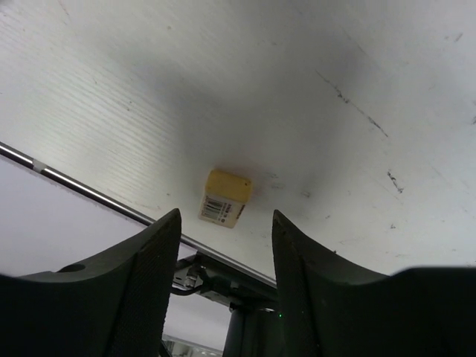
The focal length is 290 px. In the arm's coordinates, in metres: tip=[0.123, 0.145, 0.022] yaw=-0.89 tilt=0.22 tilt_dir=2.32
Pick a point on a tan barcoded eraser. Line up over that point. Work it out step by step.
Tan barcoded eraser: pixel (225, 196)
Spot straight below the gripper: (226, 212)
Error right in the image ≈ -0.001 m
Error up in the image ≈ 0.013 m
Image right, in the arm's axes = (cos(yaw), sin(yaw)) = (cos(-0.89), sin(-0.89)) = (0.629, -0.777)
Image up, in the arm's axes = (-sin(yaw), cos(yaw)) = (0.777, 0.629)
Move = error right × image right + error up × image up = -0.001 × (0.629, -0.777) + 0.013 × (0.777, 0.629) = (0.009, 0.009) m
Goal = tip + move = (0.123, 0.145) + (0.009, 0.009) = (0.132, 0.154) m
Distance to move = √(0.009² + 0.009²) = 0.013 m
Lined up already (within 0.02 m)? 0.013 < 0.02, so yes
